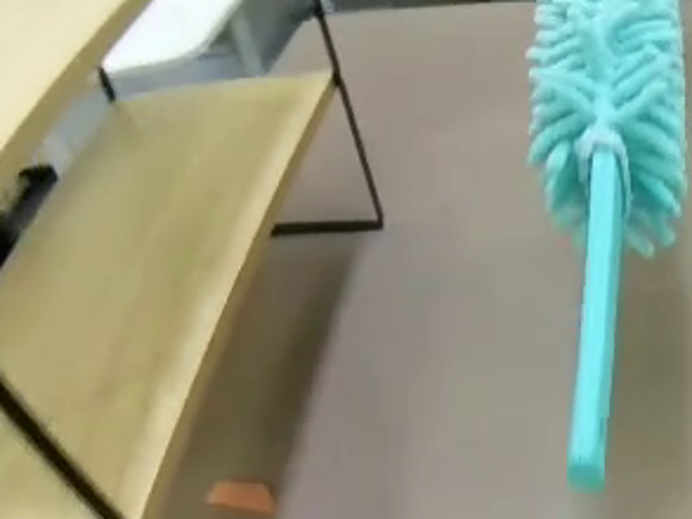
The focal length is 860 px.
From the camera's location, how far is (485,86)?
88.0 centimetres

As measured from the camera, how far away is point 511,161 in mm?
777

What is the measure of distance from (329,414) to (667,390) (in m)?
0.242

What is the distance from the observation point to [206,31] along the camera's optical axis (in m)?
1.150

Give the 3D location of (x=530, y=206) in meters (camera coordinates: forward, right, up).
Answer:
(0.725, 0.156, 0.047)

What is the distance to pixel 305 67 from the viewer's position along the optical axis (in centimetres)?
100.6

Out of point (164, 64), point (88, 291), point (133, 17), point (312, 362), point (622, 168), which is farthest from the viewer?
point (164, 64)

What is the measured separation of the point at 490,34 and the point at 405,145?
22.1cm

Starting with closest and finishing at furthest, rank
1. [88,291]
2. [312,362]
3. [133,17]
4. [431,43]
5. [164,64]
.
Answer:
[133,17], [88,291], [312,362], [431,43], [164,64]

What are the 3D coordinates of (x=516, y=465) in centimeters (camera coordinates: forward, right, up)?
(54.3, 11.1, -13.5)

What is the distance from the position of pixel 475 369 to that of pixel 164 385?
25.1 cm

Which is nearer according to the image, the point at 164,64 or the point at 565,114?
the point at 565,114

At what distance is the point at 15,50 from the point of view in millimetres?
389

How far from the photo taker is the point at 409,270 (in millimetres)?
705

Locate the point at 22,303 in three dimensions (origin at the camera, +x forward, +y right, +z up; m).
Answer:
(0.545, -0.216, -0.023)

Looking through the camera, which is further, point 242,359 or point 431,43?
point 431,43

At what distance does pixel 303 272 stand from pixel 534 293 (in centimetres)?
20.3

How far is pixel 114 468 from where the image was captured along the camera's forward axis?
42.0 cm

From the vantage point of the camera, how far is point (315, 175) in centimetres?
83.7

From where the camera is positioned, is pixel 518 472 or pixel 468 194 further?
pixel 468 194

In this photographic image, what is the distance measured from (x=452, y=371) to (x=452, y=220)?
16.8cm

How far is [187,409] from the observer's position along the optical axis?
44.3 cm

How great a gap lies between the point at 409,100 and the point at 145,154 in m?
0.348
